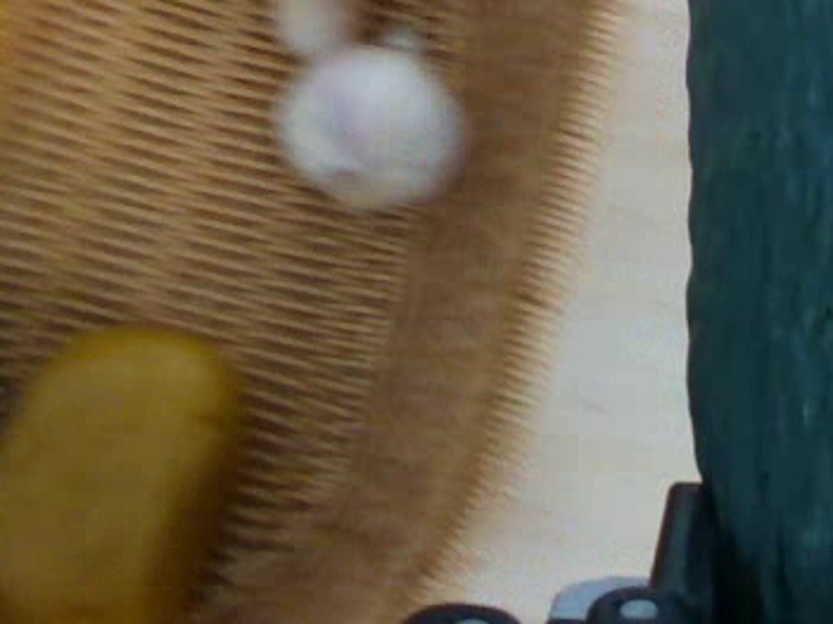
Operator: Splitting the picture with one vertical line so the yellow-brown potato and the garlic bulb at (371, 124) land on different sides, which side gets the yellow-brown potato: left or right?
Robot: left
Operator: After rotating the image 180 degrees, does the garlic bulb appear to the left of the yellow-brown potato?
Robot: yes
